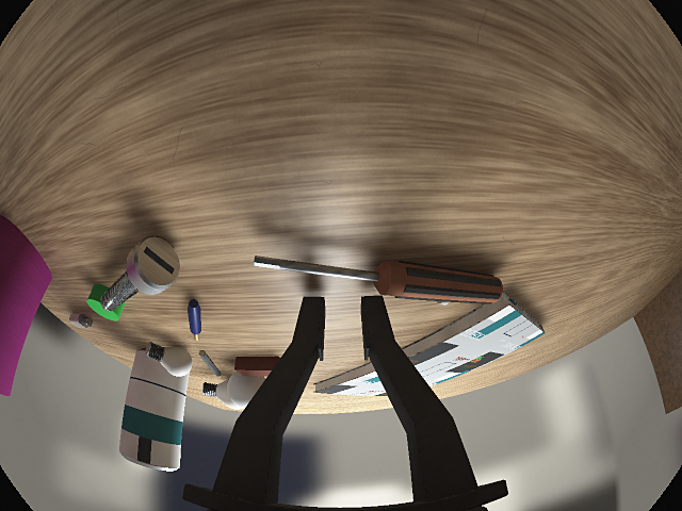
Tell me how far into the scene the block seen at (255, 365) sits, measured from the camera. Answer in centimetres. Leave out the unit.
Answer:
18.6
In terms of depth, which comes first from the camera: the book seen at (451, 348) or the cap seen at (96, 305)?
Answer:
cap
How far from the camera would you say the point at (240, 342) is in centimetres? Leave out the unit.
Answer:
16.7
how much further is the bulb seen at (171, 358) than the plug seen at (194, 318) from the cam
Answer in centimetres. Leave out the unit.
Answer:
3.8
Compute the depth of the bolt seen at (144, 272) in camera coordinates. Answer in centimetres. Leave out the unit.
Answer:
7.3
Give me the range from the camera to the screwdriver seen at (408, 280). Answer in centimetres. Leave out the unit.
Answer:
9.8
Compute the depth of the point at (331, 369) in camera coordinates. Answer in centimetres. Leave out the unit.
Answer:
22.7
